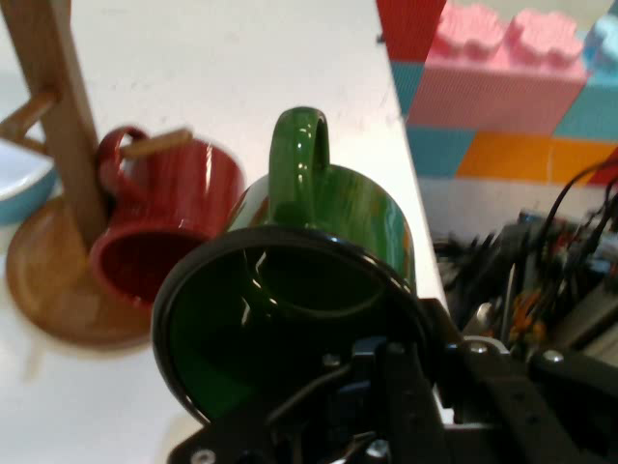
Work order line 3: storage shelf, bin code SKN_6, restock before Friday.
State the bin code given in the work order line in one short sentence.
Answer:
The bin code is SKN_6.
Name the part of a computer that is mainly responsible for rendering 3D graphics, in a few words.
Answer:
The graphics processing unit (GPU)
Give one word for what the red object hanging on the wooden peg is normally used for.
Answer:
Drinking
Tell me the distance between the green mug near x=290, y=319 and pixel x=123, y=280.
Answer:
about 7.8 inches
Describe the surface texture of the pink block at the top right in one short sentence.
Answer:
It has fine ridges on its side and scalloped, flower-like studs on top.
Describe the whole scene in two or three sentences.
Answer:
A black gripper is at a shiny green mug with a dark rim, above a white surface. Behind it, a red mug hangs on a wooden stand with a round base, and part of a blue and white dish shows at the left edge. On the right are colourful blocks and a dark jumble of cables and parts.
